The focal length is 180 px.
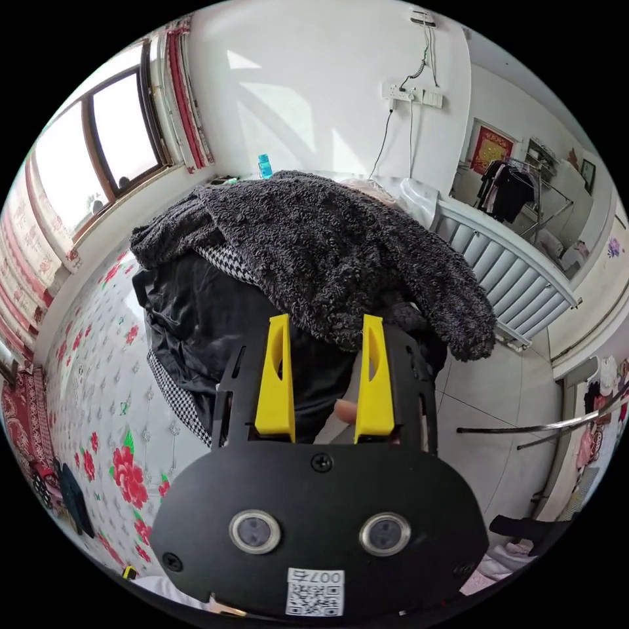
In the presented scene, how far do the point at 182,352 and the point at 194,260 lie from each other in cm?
26.2

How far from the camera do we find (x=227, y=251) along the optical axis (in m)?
0.302

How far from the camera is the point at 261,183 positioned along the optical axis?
29.9cm

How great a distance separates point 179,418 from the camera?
1.210 ft

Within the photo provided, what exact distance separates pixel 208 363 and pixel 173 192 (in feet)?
7.027

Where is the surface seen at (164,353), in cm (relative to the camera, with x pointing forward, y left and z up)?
(45.1, 47.2, -9.7)

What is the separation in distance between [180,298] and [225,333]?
16.1cm

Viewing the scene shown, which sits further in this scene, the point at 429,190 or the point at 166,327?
the point at 429,190

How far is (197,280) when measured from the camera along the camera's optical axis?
0.358 meters

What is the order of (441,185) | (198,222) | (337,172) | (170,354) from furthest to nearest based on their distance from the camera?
(337,172)
(441,185)
(170,354)
(198,222)

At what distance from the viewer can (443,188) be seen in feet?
3.009

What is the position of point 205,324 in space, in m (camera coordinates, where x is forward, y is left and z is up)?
(0.364, 0.245, -0.004)

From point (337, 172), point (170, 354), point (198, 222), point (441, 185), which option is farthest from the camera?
point (337, 172)

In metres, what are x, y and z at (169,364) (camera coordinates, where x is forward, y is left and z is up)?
(0.438, 0.439, -0.127)

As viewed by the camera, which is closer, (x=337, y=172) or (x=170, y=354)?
(x=170, y=354)

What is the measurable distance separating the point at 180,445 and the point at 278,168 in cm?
202.8

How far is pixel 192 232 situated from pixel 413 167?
1.423 m

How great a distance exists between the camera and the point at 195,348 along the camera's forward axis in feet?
1.265

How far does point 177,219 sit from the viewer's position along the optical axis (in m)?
0.309

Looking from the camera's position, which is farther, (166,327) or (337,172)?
(337,172)

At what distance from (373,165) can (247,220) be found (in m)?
1.367

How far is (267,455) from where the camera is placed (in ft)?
0.152

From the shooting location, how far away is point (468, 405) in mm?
1218
